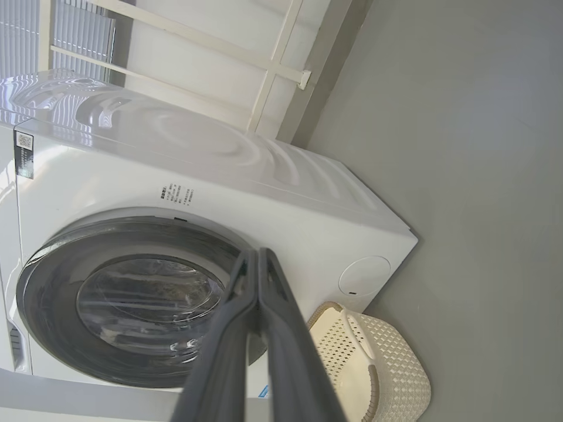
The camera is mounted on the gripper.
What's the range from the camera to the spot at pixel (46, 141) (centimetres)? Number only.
32.2
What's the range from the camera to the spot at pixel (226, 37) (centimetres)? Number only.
99.9
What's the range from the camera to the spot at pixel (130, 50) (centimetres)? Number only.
94.1
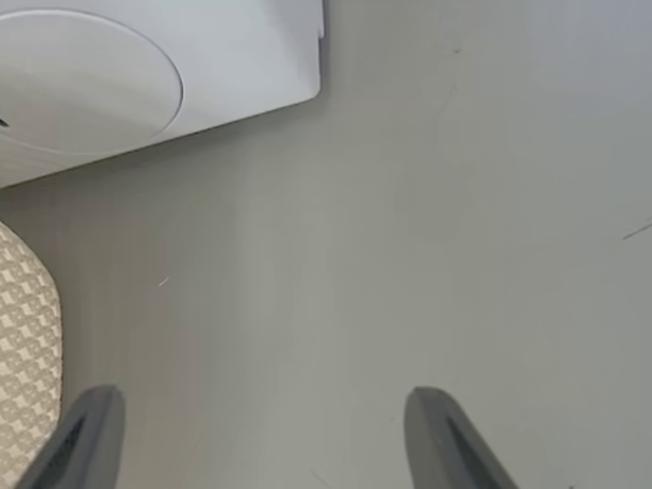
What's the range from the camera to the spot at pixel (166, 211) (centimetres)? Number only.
37.5
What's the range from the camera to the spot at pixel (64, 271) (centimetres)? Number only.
37.9
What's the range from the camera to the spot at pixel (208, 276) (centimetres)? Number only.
35.2
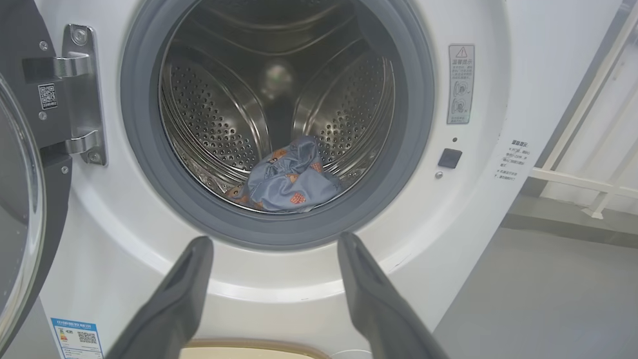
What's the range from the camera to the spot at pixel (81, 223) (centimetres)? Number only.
33.4
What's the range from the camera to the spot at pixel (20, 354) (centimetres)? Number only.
44.6
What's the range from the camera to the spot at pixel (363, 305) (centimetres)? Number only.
7.8
